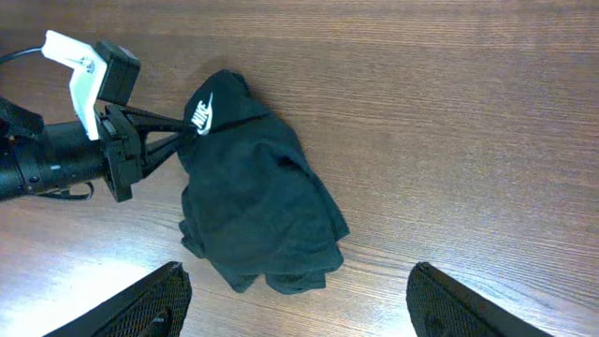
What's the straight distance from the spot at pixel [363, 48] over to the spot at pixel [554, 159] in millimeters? I get 243 mm.
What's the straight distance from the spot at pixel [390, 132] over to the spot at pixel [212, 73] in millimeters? I get 244 mm.
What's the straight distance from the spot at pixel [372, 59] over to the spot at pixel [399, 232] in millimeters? I get 208 mm.
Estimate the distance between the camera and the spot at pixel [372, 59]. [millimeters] Depth: 365 mm.
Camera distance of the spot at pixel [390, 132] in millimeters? Approximately 358 mm.
